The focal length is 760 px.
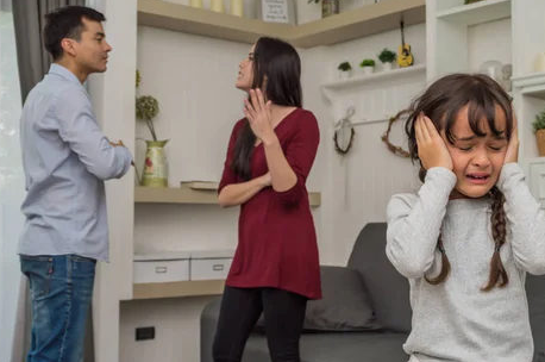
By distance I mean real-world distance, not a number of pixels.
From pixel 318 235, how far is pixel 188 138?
89 cm

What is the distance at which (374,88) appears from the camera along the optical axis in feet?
13.0

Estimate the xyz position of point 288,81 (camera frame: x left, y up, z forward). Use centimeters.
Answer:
(-5, 29, 224)

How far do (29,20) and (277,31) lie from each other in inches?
53.9

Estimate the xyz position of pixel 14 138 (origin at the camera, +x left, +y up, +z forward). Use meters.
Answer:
(1.10, 0.18, 3.23)

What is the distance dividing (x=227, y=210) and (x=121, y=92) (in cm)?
100

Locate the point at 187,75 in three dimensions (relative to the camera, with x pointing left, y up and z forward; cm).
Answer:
(45, 55, 397)

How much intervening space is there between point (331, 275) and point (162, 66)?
1.46m

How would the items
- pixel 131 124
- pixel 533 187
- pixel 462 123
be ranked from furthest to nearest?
pixel 131 124 > pixel 533 187 > pixel 462 123

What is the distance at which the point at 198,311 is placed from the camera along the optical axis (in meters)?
3.97

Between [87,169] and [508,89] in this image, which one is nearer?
[87,169]

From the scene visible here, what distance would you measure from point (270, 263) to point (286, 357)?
0.26 meters

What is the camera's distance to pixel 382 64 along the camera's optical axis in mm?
3914

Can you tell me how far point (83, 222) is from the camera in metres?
2.31

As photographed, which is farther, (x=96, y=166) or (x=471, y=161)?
(x=96, y=166)

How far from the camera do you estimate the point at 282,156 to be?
6.82 feet

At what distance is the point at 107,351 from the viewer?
3.33 m

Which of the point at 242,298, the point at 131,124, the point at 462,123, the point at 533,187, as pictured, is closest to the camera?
the point at 462,123

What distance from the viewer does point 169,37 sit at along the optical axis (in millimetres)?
3915

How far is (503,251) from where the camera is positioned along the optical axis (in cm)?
123

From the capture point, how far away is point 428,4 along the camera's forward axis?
3280 mm

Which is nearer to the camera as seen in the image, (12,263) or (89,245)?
(89,245)

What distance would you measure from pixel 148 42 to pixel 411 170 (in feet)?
4.81
